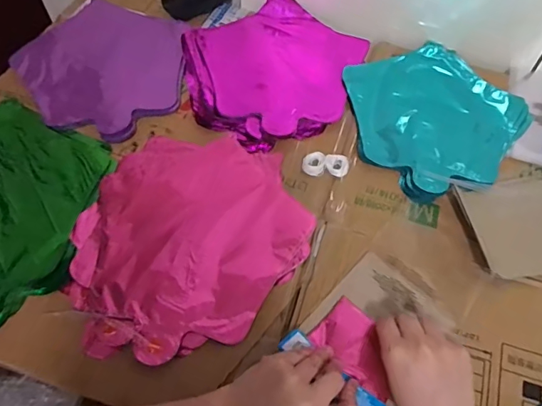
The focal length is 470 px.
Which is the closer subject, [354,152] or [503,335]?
[503,335]

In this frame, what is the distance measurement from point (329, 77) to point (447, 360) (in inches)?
15.78

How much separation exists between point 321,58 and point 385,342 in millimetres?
411

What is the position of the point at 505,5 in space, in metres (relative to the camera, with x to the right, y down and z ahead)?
(0.325, -0.274, 0.634)

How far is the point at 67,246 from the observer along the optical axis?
0.510 meters

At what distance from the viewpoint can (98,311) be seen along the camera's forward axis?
1.554 ft

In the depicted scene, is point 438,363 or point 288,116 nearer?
point 438,363

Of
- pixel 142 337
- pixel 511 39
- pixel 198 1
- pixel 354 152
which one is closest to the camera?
pixel 142 337

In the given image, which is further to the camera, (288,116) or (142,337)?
(288,116)

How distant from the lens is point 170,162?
22.31 inches

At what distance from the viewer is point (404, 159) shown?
1.856ft

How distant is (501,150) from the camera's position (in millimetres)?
581

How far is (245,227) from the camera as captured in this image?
0.523m

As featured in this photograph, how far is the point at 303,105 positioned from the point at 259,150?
0.295 feet

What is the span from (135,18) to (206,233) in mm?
381

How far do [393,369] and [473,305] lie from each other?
14.5 centimetres

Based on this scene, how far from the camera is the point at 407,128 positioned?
1.942 feet

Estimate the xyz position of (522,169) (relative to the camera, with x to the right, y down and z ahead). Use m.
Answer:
(0.317, -0.042, 0.581)

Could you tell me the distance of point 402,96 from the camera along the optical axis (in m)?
0.621

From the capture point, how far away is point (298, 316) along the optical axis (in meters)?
0.486

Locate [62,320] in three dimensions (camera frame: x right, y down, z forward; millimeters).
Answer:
(-205, 115, 476)

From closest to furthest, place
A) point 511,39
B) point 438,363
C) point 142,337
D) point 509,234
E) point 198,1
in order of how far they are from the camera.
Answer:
point 438,363 < point 142,337 < point 509,234 < point 511,39 < point 198,1

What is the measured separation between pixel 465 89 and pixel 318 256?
0.319 m
